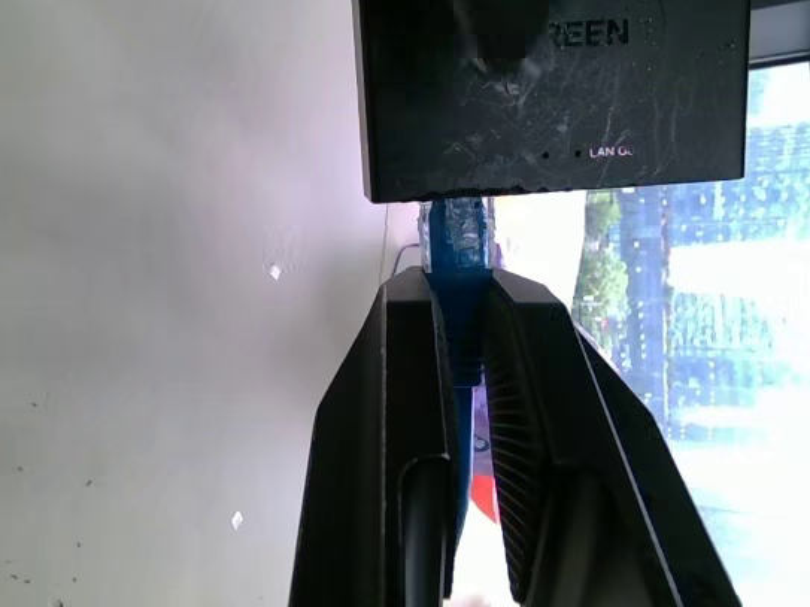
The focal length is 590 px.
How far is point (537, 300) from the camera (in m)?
0.077
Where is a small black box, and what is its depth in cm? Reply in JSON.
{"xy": [552, 39], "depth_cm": 7.2}
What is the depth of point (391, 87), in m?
0.071
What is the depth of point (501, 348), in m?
0.076
